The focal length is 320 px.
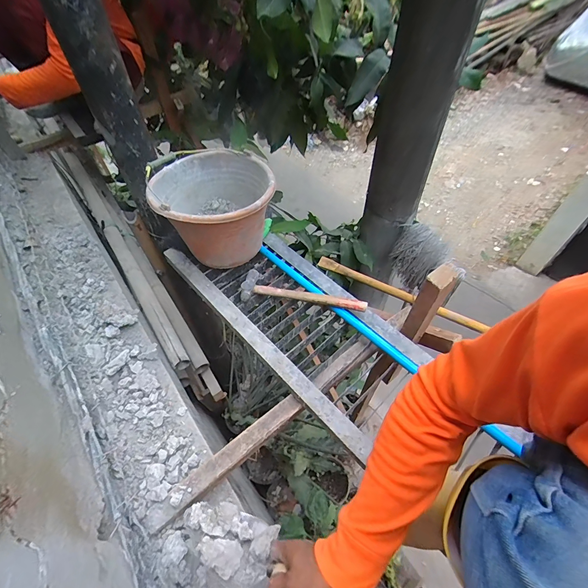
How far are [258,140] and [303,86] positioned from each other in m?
0.787

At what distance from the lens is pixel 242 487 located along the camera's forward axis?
4.897ft

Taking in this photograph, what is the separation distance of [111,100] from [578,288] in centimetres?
93.3

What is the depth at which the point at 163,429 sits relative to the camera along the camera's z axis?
2.237 ft

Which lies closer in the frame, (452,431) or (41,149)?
(452,431)

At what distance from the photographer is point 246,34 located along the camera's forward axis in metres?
1.294

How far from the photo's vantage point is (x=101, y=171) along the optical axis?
73.74 inches

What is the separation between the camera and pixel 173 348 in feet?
3.095

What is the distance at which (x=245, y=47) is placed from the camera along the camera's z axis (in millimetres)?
1350

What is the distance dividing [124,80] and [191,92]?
1.352 meters

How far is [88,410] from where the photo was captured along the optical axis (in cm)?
61.7

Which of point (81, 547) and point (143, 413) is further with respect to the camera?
point (143, 413)

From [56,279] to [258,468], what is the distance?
148.8 cm

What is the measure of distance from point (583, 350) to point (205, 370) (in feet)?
3.318

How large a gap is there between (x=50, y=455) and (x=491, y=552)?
57.3cm

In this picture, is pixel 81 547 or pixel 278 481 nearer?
pixel 81 547

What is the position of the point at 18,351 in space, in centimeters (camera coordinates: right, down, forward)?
(-53.4, 11.2, 61.8)

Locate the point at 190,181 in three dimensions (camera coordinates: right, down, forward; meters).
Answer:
(-0.266, -0.288, 0.813)

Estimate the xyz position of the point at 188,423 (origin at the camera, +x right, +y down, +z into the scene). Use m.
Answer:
(-0.233, 0.285, 0.701)

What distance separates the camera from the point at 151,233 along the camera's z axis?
1077mm

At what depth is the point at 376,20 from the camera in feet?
3.926

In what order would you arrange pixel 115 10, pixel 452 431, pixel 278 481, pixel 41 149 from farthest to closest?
pixel 278 481 → pixel 41 149 → pixel 115 10 → pixel 452 431

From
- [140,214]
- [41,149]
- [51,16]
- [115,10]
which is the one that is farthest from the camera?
[41,149]
